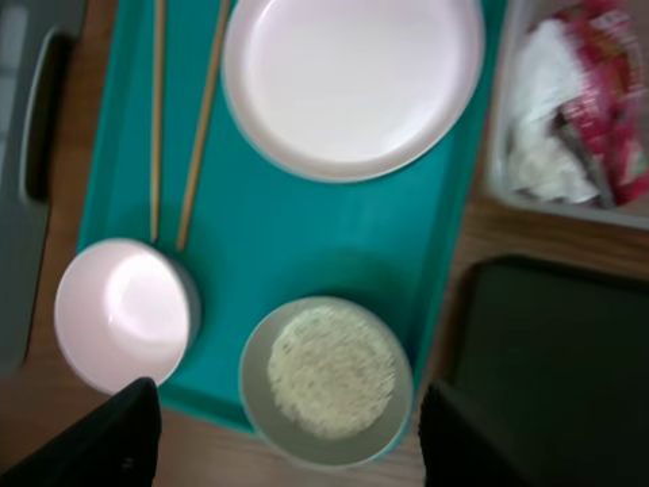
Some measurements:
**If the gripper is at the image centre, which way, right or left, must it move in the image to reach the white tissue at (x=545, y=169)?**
Right.

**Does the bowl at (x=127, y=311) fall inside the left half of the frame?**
Yes.

